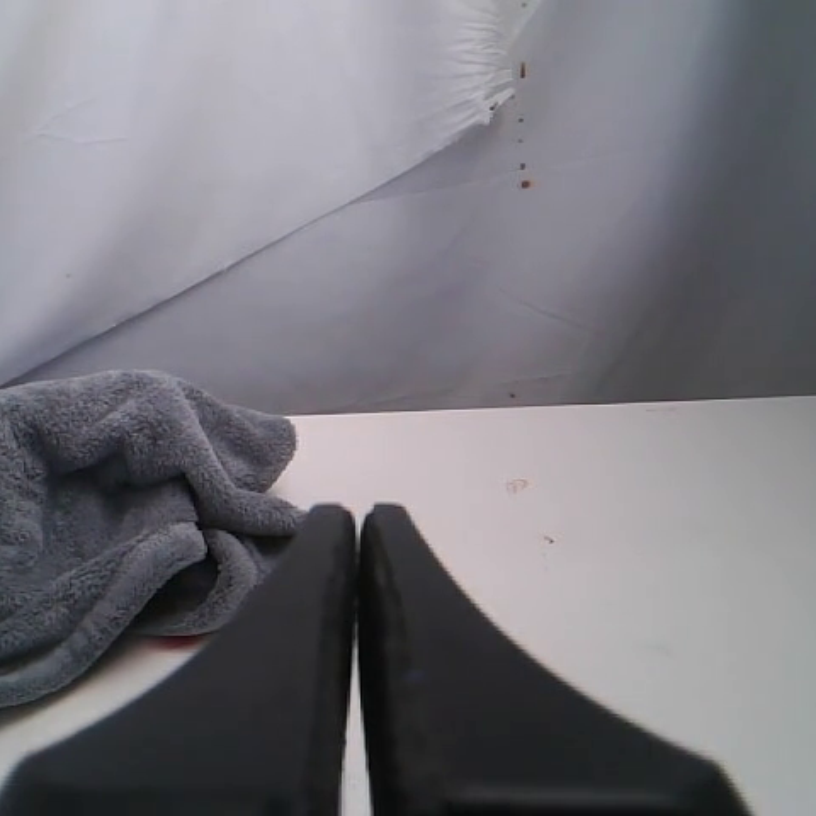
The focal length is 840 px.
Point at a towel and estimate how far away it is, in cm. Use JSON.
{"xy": [0, 553], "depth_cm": 44.3}
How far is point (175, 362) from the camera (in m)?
1.02
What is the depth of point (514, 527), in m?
0.54
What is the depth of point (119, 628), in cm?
43.0
